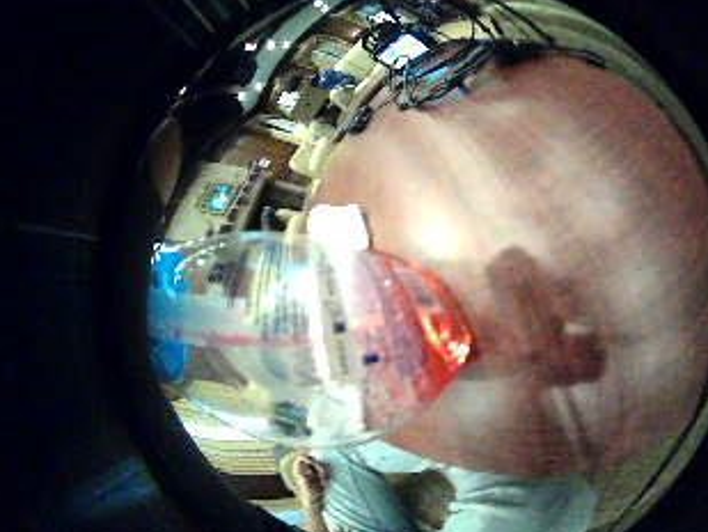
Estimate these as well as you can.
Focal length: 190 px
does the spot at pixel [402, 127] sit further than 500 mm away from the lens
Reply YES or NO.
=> NO
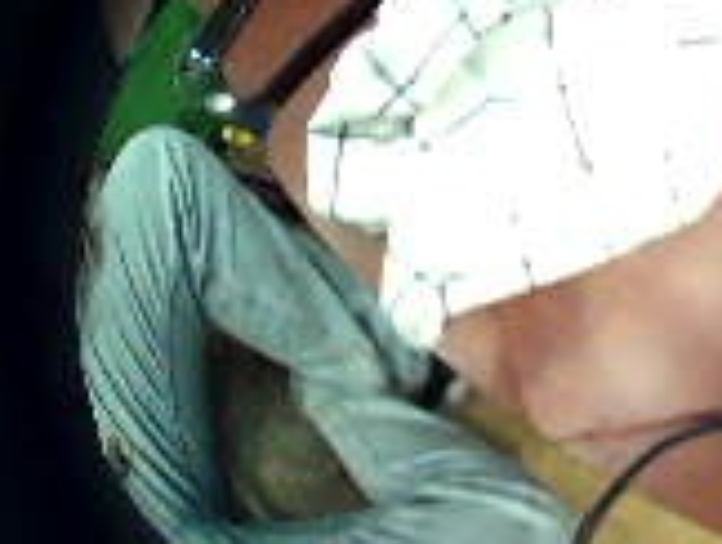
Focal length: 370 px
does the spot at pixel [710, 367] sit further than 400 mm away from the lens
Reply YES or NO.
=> NO
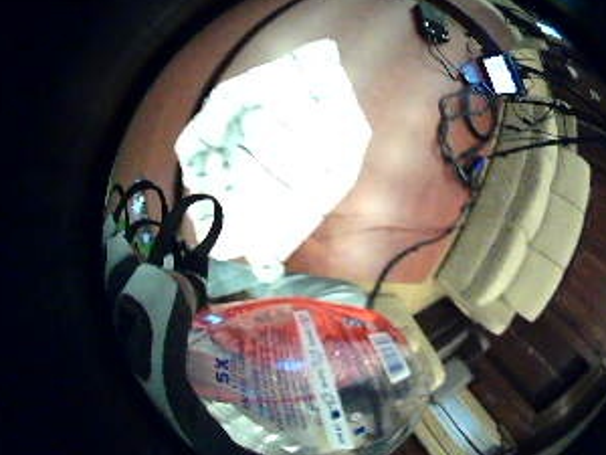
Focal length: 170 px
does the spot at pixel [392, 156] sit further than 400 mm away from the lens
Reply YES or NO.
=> NO
